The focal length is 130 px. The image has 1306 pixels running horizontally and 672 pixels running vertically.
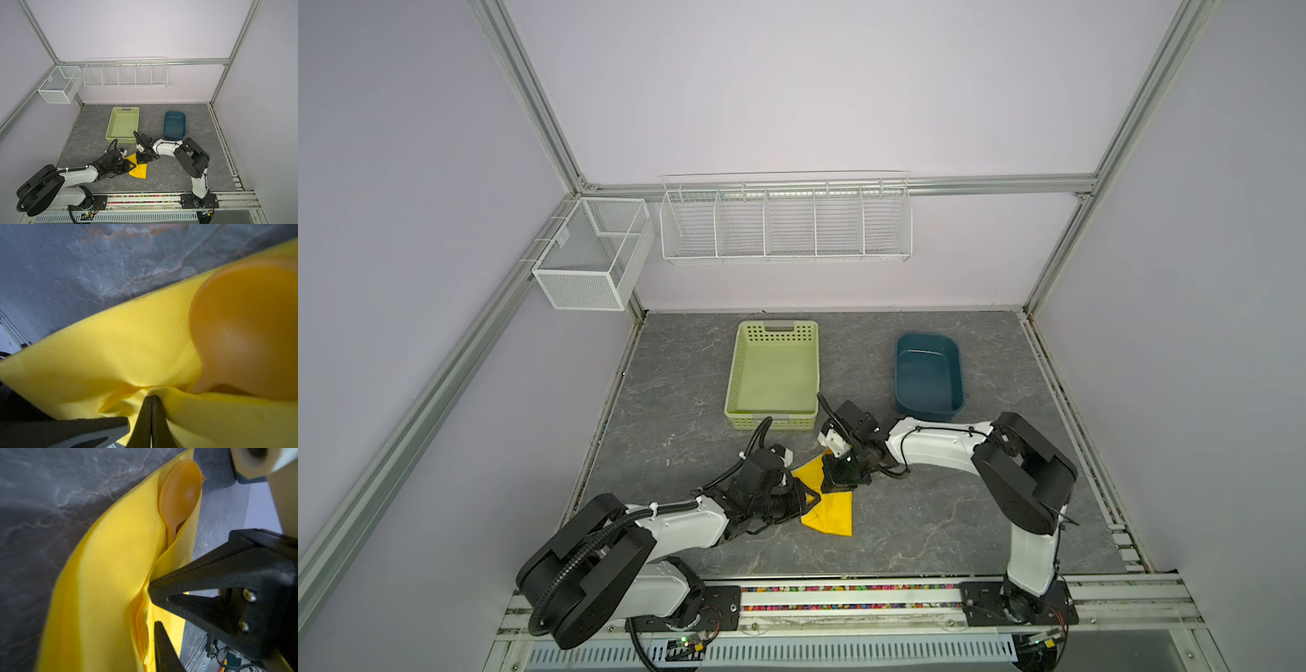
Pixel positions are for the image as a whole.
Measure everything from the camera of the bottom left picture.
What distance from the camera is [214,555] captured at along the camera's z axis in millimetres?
95

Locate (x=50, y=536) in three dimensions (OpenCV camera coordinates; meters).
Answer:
(-0.043, -0.010, 0.051)

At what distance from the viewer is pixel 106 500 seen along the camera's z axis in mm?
68

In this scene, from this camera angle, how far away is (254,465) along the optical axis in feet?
0.218

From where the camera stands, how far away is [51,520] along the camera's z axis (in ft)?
0.166

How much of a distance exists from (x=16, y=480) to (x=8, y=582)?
35 mm

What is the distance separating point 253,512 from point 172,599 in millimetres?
639

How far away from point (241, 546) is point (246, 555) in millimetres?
12

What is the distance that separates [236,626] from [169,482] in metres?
0.106

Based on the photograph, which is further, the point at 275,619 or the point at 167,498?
the point at 167,498

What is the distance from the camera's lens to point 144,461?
8.4 centimetres

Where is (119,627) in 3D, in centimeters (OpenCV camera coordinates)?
(-2.0, 4.1, 8.2)

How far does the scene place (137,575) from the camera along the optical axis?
9.2 centimetres

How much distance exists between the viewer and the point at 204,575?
0.082 meters

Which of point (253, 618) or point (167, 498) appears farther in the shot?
point (167, 498)

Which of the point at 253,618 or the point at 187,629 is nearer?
the point at 253,618

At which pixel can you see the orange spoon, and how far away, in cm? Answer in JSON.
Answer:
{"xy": [178, 498], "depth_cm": 10.6}

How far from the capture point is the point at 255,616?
7.6 cm
